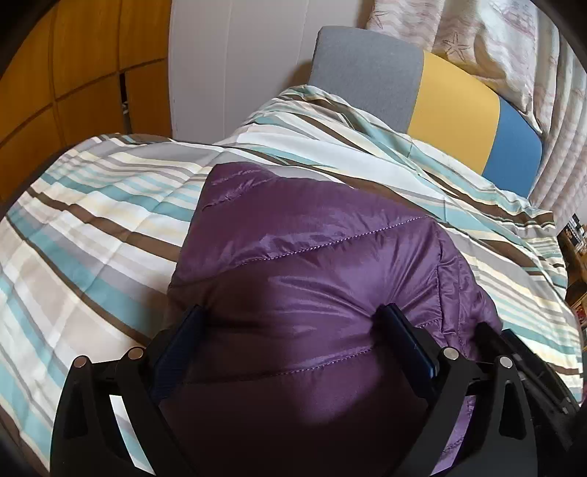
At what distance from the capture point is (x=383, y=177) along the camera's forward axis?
38.0cm

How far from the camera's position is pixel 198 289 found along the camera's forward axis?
0.378ft

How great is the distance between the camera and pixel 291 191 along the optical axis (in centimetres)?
13.5

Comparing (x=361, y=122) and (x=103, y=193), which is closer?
(x=103, y=193)

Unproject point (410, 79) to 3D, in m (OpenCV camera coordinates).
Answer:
(0.400, -0.570, 0.543)

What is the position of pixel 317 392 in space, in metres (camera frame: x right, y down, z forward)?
(0.010, 0.062, 0.082)

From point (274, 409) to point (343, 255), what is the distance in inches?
3.15

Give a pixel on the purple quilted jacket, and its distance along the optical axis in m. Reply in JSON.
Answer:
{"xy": [312, 264], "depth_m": 0.108}

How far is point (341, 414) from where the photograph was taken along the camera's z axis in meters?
0.076

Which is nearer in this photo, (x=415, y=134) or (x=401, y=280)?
(x=401, y=280)

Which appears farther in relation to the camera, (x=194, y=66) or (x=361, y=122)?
(x=194, y=66)

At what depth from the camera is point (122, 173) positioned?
261 mm

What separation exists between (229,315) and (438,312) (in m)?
0.113

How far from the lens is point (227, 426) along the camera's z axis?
73 mm

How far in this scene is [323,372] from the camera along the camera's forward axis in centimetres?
8.8

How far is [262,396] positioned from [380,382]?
53 millimetres

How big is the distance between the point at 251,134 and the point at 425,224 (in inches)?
14.67

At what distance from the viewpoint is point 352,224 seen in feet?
0.399

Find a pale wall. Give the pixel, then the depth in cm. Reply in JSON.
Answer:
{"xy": [234, 59], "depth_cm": 85.5}
